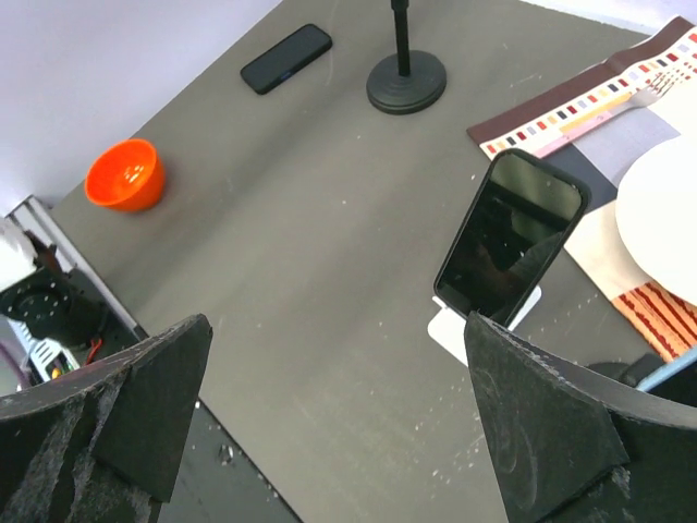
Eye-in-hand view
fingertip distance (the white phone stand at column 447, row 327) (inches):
12.1
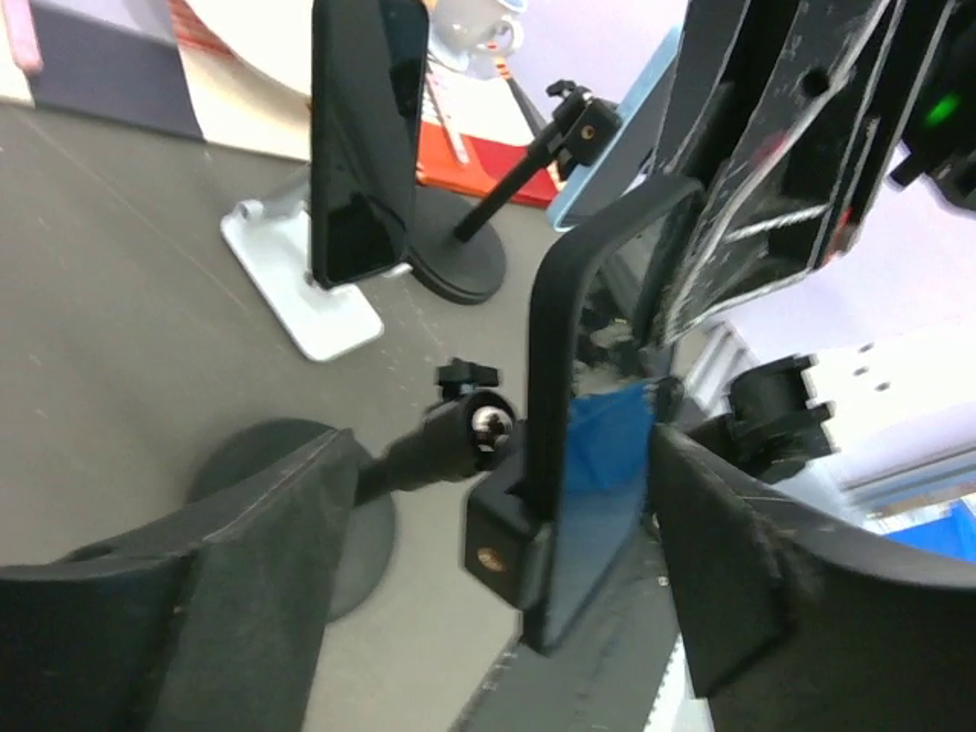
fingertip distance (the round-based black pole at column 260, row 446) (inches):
8.4
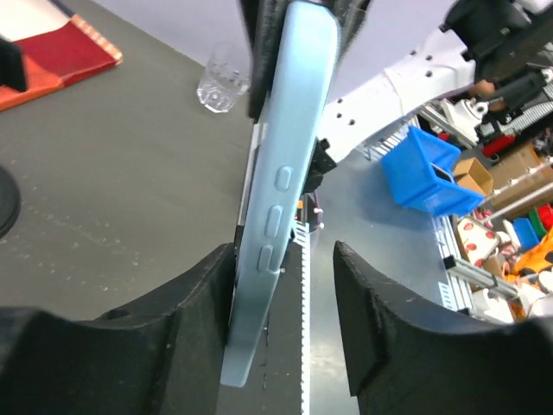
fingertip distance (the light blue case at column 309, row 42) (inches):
3.6
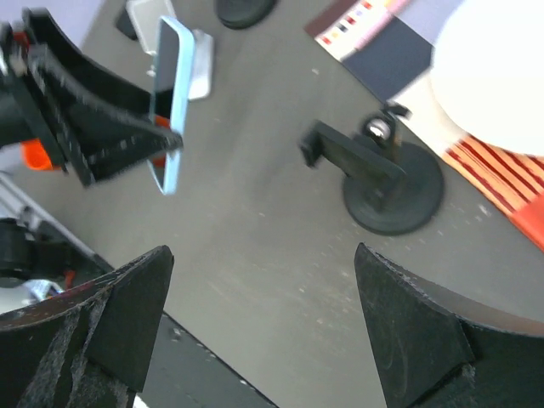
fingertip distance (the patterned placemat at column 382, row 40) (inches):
15.5
